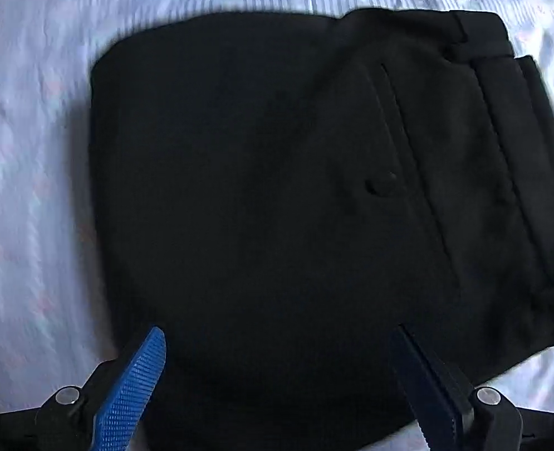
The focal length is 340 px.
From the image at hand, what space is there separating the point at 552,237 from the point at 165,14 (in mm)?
314

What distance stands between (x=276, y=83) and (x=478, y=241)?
0.482 ft

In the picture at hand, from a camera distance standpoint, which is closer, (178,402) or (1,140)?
(178,402)

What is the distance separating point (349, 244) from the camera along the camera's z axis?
0.567ft

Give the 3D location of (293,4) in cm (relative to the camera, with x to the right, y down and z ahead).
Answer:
(1.1, -16.0, 21.2)

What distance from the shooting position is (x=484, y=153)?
17.7cm

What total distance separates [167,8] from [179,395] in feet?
0.86

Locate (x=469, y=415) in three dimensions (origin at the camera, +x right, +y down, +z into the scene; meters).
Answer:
(0.044, 0.043, 0.061)

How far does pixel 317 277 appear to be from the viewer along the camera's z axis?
0.17 metres

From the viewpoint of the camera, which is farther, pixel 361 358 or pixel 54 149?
pixel 54 149

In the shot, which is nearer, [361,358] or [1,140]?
[361,358]

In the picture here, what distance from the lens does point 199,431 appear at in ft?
0.56

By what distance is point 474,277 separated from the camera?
0.573 feet

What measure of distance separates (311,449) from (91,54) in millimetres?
308

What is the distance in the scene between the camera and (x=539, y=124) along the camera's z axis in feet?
0.60

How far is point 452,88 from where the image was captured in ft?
0.57

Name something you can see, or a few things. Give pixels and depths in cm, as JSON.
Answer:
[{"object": "bed", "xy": [3, 109], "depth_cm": 20.5}, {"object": "black pants", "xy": [309, 237], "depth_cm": 17.3}]

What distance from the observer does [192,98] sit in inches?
7.05
